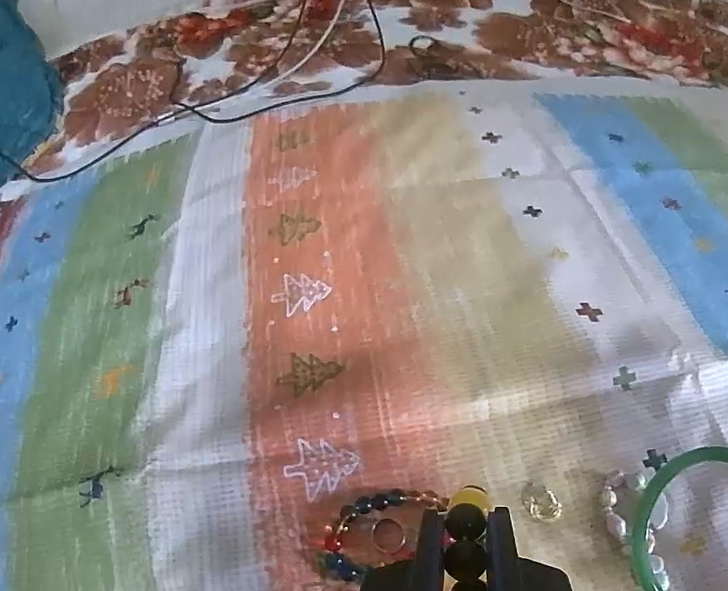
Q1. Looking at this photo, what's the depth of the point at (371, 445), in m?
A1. 0.285

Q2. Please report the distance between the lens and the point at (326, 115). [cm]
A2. 54.1

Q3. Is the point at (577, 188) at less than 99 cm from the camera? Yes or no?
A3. yes

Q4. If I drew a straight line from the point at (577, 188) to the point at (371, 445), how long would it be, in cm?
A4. 29.9

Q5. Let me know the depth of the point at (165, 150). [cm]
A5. 53.2

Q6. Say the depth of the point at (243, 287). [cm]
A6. 37.8

